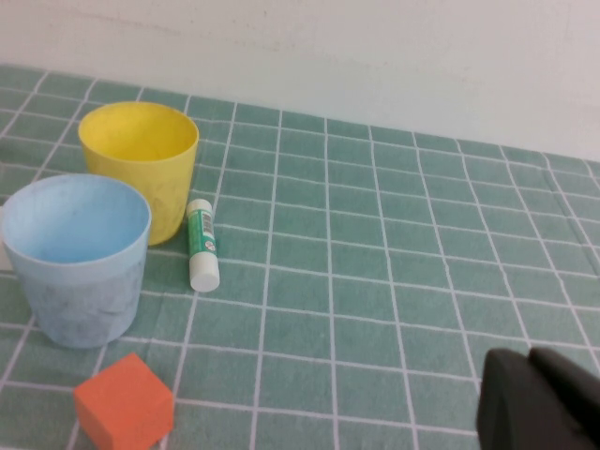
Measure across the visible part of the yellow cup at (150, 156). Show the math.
Actual size ≈ 8.8 cm
Endpoints: (107, 105), (186, 200)
Size in pixels = √((186 − 107)² + (200 − 105)²) = 124 px
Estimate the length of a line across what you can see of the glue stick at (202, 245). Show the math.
Actual size ≈ 1.9 cm
Endpoints: (189, 246), (215, 245)
Size in pixels = √((215 − 189)² + (246 − 245)²) = 26 px
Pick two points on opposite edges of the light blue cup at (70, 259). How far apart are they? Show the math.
Actual size ≈ 10.3 cm
Endpoints: (58, 343), (83, 174)
Size in pixels = √((83 − 58)² + (343 − 174)²) = 171 px
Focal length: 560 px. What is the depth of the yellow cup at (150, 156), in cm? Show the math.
Distance = focal length × actual size / size in pixels = 560 × 8.8 / 124 = 39.7 cm
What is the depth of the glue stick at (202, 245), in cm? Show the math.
Distance = focal length × actual size / size in pixels = 560 × 1.9 / 26 = 40.9 cm
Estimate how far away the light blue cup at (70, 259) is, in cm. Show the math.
Distance = focal length × actual size / size in pixels = 560 × 10.3 / 171 = 33.7 cm
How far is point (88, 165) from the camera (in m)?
0.382
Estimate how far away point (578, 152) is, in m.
0.656
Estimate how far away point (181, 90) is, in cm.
62.2
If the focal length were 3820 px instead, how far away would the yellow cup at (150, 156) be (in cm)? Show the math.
Distance = focal length × actual size / size in pixels = 3820 × 8.8 / 124 = 271.1 cm
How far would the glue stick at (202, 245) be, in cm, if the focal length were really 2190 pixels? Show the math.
Distance = focal length × actual size / size in pixels = 2190 × 1.9 / 26 = 160.0 cm
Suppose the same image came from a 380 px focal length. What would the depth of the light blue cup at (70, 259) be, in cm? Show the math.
Distance = focal length × actual size / size in pixels = 380 × 10.3 / 171 = 22.9 cm
